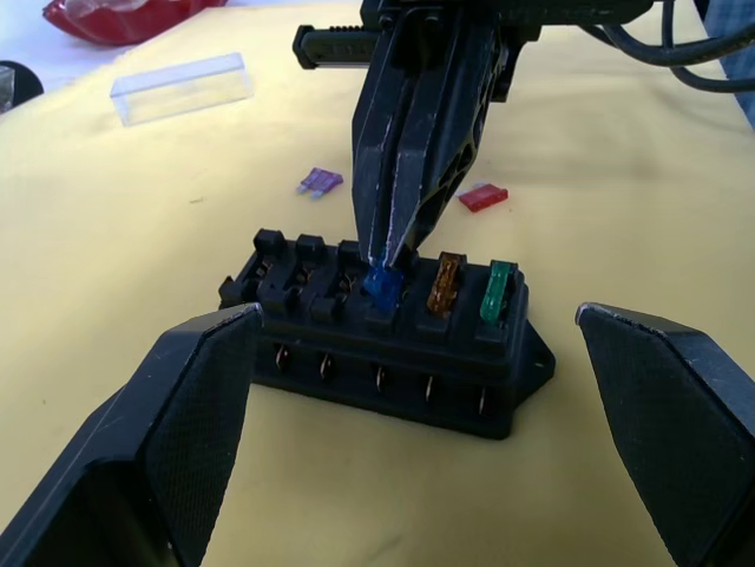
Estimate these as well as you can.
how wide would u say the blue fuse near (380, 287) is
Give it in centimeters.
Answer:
1.1 centimeters
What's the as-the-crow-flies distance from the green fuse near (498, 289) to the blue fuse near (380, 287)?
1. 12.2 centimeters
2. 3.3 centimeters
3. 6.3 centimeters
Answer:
2
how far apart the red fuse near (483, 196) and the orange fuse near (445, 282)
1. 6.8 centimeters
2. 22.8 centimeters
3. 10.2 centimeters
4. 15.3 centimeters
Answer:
3
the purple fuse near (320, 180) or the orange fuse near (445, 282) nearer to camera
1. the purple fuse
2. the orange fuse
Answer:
2
